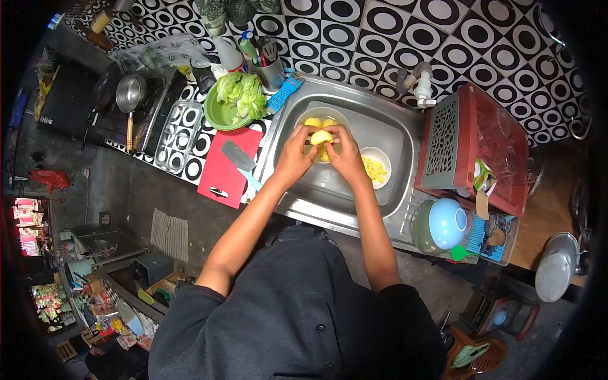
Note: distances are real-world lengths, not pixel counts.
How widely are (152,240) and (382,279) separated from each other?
2.063 metres

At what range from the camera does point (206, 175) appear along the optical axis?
0.655 m

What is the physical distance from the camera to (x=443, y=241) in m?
0.508

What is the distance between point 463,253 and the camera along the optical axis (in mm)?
569

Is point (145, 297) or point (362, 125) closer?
point (362, 125)

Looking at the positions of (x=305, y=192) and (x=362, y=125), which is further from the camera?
(x=305, y=192)

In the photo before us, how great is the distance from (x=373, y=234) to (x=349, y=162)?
0.169 metres

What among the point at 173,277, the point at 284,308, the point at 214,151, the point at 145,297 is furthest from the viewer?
the point at 173,277

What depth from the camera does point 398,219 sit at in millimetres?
612

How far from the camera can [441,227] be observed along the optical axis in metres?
0.500

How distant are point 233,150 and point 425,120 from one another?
2.359 feet

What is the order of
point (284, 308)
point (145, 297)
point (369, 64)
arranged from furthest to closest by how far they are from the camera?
point (145, 297), point (369, 64), point (284, 308)

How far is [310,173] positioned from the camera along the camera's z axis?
610 millimetres

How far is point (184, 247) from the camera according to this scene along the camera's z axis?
1.469 metres

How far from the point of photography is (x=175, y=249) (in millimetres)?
1452

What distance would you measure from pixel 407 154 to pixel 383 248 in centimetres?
40.5

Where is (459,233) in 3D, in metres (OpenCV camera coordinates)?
(0.540, 0.172, 0.496)

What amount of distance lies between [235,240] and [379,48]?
58.8cm

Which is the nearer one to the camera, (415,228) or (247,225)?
(247,225)

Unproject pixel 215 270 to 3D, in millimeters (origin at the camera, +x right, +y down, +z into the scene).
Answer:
(-164, 162, 315)

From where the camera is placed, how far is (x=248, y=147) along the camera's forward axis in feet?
2.124

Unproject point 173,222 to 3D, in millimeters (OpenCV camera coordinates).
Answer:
(-1186, 356, 1484)

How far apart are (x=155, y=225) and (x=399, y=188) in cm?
203.6
